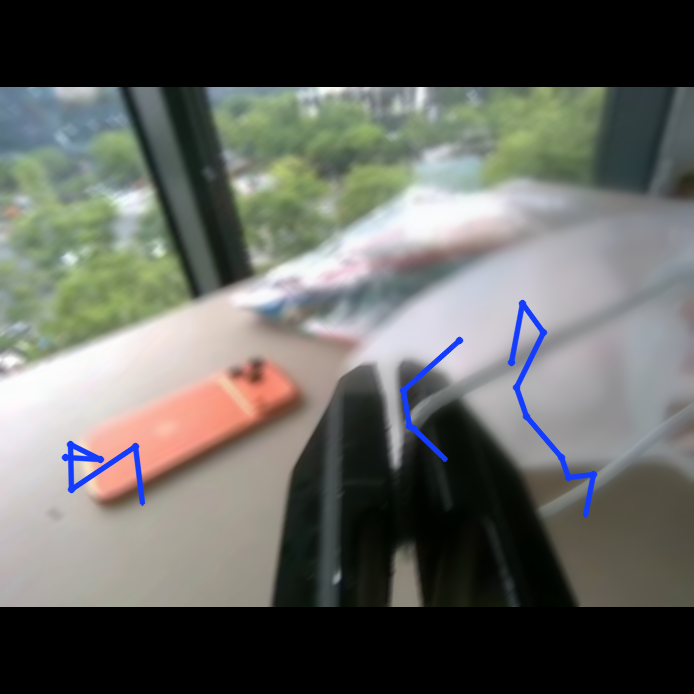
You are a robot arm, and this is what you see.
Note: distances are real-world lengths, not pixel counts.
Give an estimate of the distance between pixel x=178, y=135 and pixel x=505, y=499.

34.9 in

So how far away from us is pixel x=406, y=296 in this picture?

16.1 in

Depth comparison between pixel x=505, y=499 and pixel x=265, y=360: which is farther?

pixel x=265, y=360

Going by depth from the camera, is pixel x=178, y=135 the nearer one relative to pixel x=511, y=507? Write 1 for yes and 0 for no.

0

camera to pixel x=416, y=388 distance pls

3.0 in

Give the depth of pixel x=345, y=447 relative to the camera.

2.5 in

